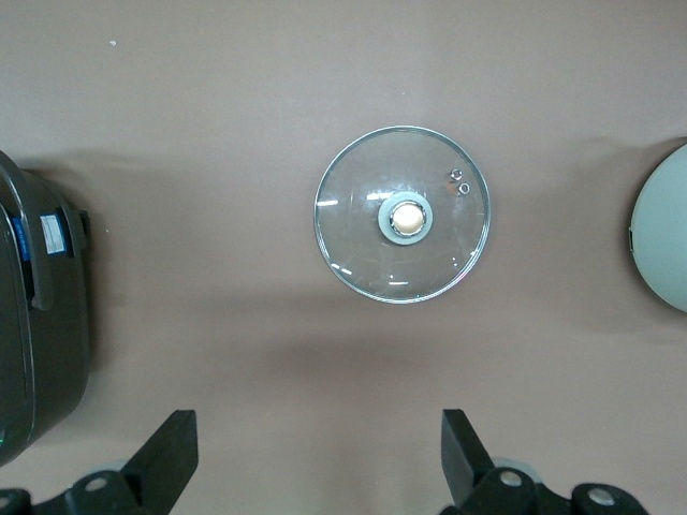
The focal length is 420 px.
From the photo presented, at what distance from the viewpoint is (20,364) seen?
1.435ft

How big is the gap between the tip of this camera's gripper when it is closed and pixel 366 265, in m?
0.42

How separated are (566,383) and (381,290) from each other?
307 millimetres

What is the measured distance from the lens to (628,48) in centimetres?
53.5

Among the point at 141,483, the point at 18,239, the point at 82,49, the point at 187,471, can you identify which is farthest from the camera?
the point at 82,49

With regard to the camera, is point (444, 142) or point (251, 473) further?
point (251, 473)

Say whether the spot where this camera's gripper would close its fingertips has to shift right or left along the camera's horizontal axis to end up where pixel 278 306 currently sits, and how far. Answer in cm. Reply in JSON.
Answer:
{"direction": "left", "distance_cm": 8.6}

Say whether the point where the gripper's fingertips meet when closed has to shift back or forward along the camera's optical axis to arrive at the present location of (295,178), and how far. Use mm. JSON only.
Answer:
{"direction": "forward", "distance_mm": 397}

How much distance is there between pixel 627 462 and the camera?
624mm

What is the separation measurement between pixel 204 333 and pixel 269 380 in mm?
116

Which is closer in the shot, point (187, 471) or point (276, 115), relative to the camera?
point (187, 471)

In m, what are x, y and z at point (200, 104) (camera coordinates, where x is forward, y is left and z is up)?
(0.546, 0.194, 0.208)

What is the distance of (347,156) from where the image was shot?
1.825ft

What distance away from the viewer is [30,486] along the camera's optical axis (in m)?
0.63

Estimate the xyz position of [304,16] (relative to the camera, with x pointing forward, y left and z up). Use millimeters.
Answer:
(530, 55, 315)

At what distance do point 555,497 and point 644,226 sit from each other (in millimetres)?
551

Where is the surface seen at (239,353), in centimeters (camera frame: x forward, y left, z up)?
(59.9, 15.4, -13.2)

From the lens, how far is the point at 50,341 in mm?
471

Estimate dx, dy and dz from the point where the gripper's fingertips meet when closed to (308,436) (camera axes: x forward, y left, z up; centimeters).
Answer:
(45.3, 4.7, -19.7)

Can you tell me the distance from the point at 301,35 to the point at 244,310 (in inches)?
14.76

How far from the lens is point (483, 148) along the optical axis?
1.822 feet

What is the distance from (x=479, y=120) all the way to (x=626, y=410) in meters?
0.48

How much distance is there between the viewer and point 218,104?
1.793 feet

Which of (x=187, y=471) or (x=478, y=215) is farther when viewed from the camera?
(x=478, y=215)

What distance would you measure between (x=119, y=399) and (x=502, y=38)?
2.406 ft

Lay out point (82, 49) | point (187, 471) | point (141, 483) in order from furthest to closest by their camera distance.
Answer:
1. point (82, 49)
2. point (187, 471)
3. point (141, 483)

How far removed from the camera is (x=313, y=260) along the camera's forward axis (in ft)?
1.90
